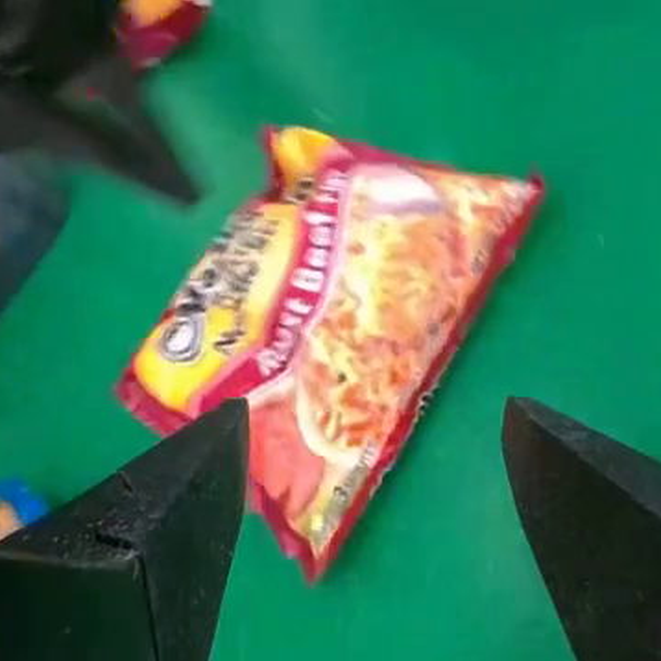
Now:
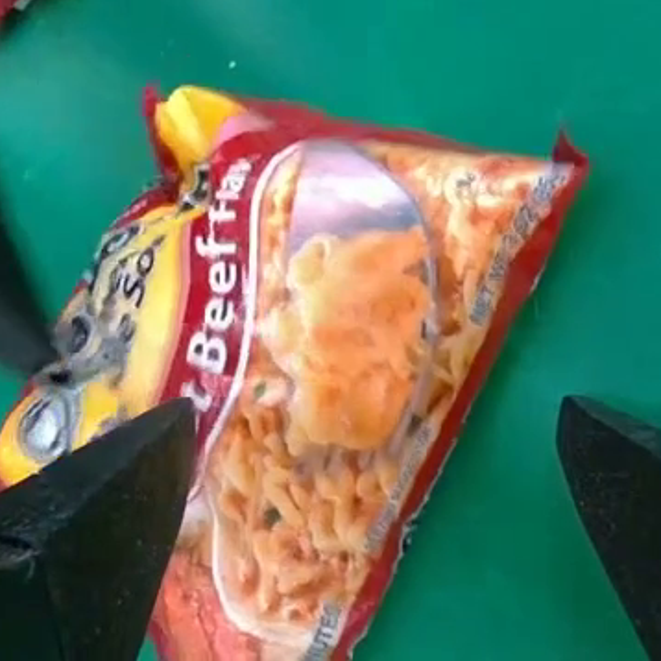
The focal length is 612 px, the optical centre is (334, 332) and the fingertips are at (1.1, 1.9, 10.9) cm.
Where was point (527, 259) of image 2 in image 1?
[506, 239]
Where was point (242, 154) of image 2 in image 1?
[335, 166]
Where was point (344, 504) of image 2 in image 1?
[386, 374]
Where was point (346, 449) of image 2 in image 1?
[390, 340]
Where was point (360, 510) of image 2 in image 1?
[396, 379]
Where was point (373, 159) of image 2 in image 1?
[417, 173]
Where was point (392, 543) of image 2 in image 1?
[412, 406]
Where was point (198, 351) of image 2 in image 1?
[303, 279]
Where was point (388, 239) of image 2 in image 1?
[424, 218]
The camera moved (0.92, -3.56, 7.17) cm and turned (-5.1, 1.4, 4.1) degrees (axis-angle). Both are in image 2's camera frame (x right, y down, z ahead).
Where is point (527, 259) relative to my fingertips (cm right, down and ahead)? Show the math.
In image 1: (506, 239)
Lens distortion: small
With the camera's turn undone = (506, 239) rotated by (5.1, -1.4, -4.1) degrees = (484, 171)
Disparity in y = 171 - 259 = -88 px
Pixels from centre = 171 - 332 = -161 px
Depth = (focal length * move down - pixels from centre * move ahead) / disparity = (612 * (-3.56) - (-161) * 7.17) / (-88) = (-2178.72 - (-1154.37)) / (-88) = -1024.35 / (-88) = 11.6 cm
Right of the camera = (x - centre x) * depth / focal length = (527 - 334) * 11.6 / 612 = 3.7 cm
Down from the camera = (y - centre y) * depth / focal length = (259 - 332) * 11.6 / 612 = -1.4 cm
From the fingertips = (right, down, depth) - fingertips = (3.7, -1.4, 11.6) - (1.1, 1.9, 10.9) = (2.6, -3.3, 0.7) cm
If I closed now, would that point be between the fingertips? no
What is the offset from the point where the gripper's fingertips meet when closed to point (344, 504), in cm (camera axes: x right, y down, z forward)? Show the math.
In image 1: (386, 374)
Lens distortion: small
With the camera's turn undone = (386, 374) rotated by (5.1, -1.4, -4.1) degrees = (372, 316)
Disparity in y = 316 - 504 = -188 px
Pixels from centre = 316 - 332 = -16 px
Depth = (focal length * move down - pixels from centre * move ahead) / disparity = (612 * (-3.56) - (-16) * 7.17) / (-188) = (-2178.72 - (-114.72)) / (-188) = -2064 / (-188) = 11.0 cm
Right of the camera = (x - centre x) * depth / focal length = (344 - 334) * 11.0 / 612 = 0.2 cm
Down from the camera = (y - centre y) * depth / focal length = (504 - 332) * 11.0 / 612 = 3.1 cm
From the fingertips = (right, down, depth) - fingertips = (0.2, 3.1, 11.0) - (1.1, 1.9, 10.9) = (-0.9, 1.2, 0.1) cm
If I closed now, would that point be between the fingertips? maybe
